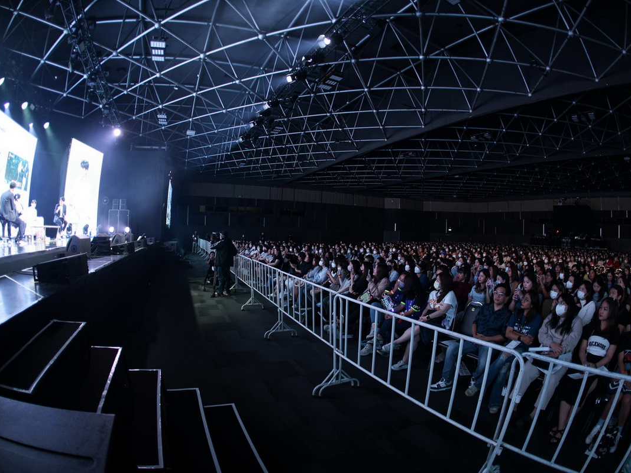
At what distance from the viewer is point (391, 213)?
4169 cm

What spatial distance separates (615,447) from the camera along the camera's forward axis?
310cm

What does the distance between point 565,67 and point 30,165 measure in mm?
18200

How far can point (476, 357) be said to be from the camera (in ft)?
14.3

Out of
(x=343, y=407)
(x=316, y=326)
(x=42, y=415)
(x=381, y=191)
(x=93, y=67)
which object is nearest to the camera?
(x=42, y=415)

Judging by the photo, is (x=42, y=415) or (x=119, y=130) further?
(x=119, y=130)

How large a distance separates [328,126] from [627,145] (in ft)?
51.8

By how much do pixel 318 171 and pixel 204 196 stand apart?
38.6 feet

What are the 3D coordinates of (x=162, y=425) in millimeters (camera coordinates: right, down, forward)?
(-974, 1213, 2201)

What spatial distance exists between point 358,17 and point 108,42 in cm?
916

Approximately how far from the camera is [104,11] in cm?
1038

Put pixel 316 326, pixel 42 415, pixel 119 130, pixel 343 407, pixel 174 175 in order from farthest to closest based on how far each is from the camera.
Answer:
1. pixel 174 175
2. pixel 119 130
3. pixel 316 326
4. pixel 343 407
5. pixel 42 415

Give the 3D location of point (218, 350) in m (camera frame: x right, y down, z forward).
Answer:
(-1.54, 1.83, 5.43)

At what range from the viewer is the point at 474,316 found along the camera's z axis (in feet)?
16.5

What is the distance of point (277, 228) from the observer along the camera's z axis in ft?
116

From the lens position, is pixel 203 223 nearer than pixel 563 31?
No

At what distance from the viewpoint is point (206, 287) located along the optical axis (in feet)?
37.1

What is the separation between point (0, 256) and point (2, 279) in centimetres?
55

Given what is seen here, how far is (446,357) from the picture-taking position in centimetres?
418

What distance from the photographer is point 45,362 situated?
2149 mm

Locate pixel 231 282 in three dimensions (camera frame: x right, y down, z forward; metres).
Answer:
(-2.99, 1.65, 12.21)

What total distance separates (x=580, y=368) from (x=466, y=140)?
19.1m

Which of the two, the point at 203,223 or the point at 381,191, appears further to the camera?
the point at 381,191
